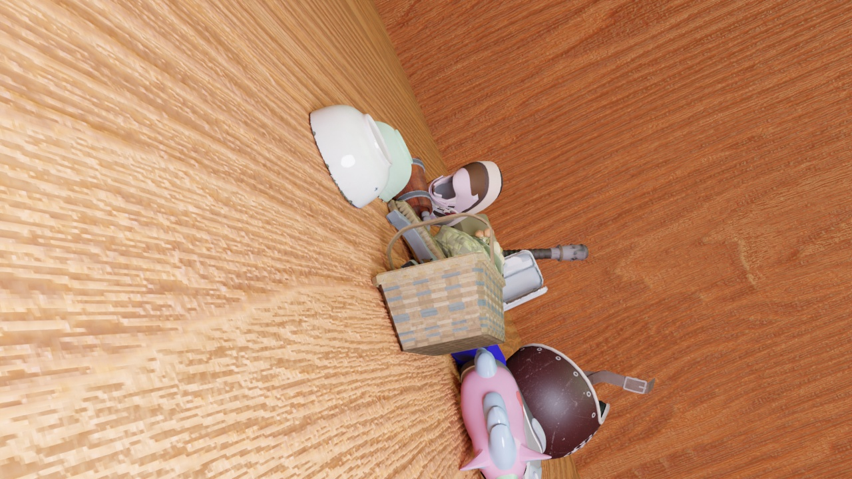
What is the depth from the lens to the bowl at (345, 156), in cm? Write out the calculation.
Edges: (331, 105), (374, 200)
Real size across the line of sight ≈ 14.8 cm
Size in the image = √((374 − 331)² + (200 − 105)²) = 104 px
Focal length ≈ 610 px
Depth = focal length × real size / size in the image = 610 × 14.8 / 104 = 86.8 cm
